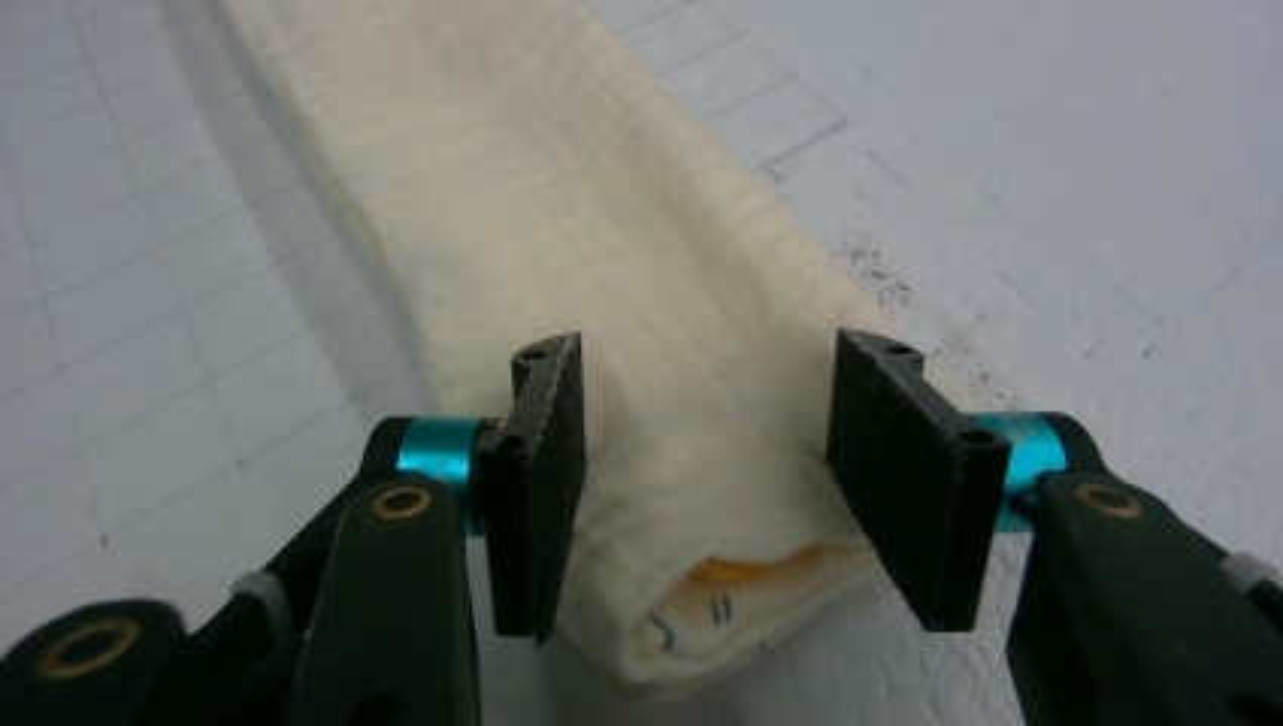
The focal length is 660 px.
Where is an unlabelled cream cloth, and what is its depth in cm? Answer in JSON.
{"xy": [558, 213], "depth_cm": 14.3}
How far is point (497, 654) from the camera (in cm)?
9.7
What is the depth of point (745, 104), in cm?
15.4
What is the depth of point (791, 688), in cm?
9.5
